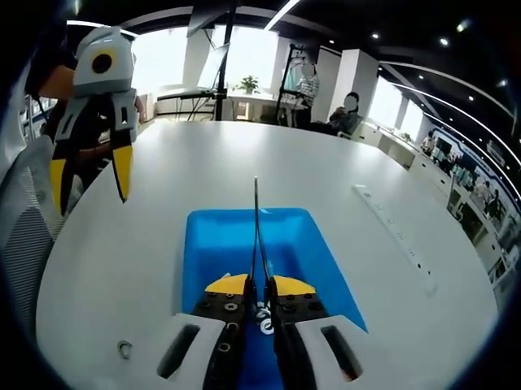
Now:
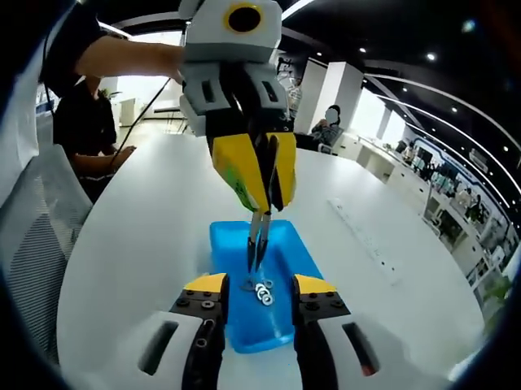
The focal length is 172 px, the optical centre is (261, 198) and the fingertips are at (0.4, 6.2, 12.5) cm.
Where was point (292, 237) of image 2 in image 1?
[309, 228]
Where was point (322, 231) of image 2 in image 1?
[349, 223]
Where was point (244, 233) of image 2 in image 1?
[251, 224]
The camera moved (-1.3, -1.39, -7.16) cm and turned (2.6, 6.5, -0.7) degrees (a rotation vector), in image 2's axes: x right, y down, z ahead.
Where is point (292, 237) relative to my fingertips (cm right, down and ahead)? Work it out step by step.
Match in image 1: (309, 228)
Lens distortion: small
Corrected for the turn = (309, 228) rotated by (-2.6, -6.5, 0.7) degrees = (288, 236)
Disparity in x = 288 - 292 = -4 px, too small to triangulate
Depth by eye ~ 24.6 cm
Right of the camera ~ 4.6 cm
Down from the camera ~ 5.7 cm
Offset = (right, down, depth) - fingertips = (4.6, 5.7, 24.6) - (0.4, 6.2, 12.5) = (4.2, -0.5, 12.1) cm
Would the fingertips close on that exact spot? no
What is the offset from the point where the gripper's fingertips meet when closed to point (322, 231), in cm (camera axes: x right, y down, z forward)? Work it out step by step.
Match in image 1: (349, 223)
Lens distortion: small
Corrected for the turn = (349, 223) rotated by (-2.6, -6.5, 0.7) degrees = (326, 231)
Disparity in x = 326 - 322 = 4 px, too small to triangulate
Depth by eye ~ 34.3 cm
Right of the camera ~ 13.0 cm
Down from the camera ~ 6.8 cm
Offset = (right, down, depth) - fingertips = (13.0, 6.8, 34.3) - (0.4, 6.2, 12.5) = (12.6, 0.6, 21.8) cm
Would the fingertips close on that exact spot? no
